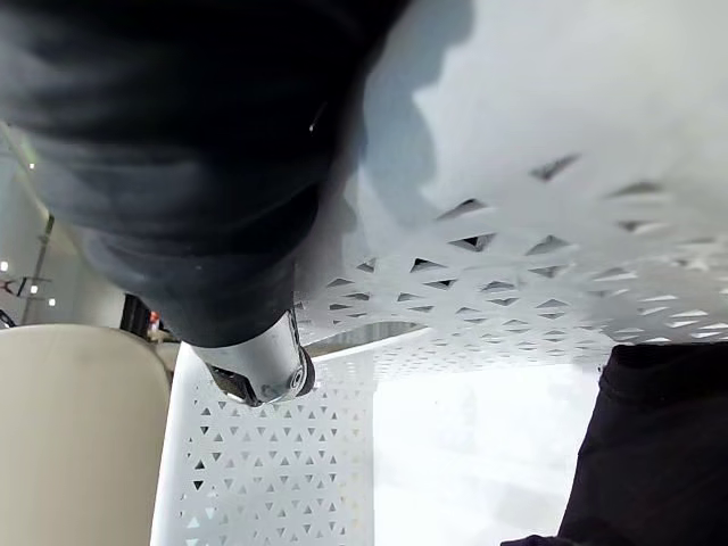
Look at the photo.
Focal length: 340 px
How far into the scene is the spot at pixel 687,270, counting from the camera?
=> 68 mm
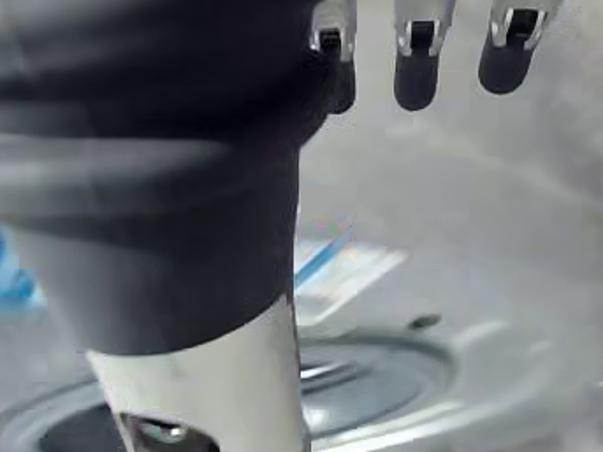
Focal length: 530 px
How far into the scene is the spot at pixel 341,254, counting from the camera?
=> 200 mm
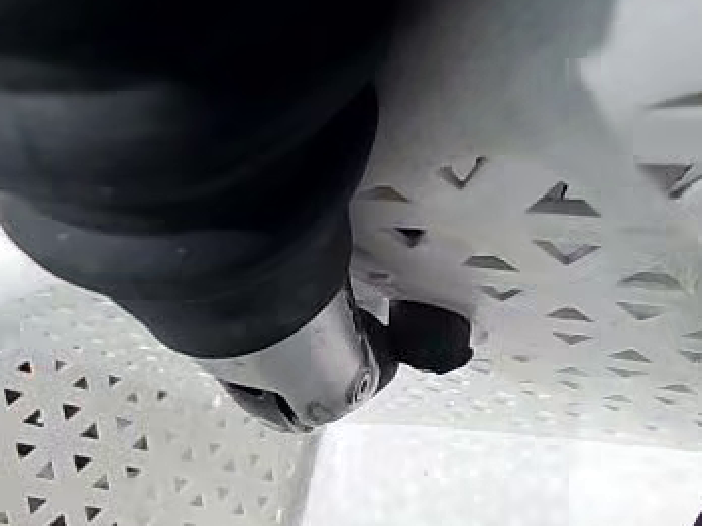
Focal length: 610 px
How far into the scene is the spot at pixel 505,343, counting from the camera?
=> 121 mm
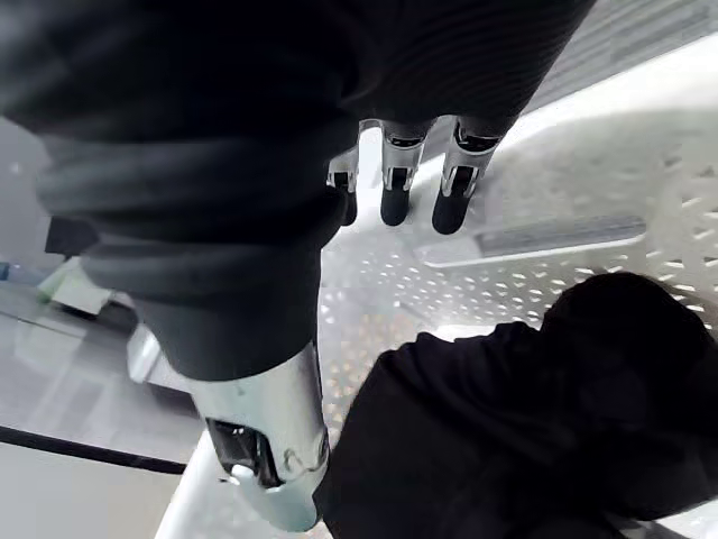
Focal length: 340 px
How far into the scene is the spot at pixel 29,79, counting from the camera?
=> 31 mm
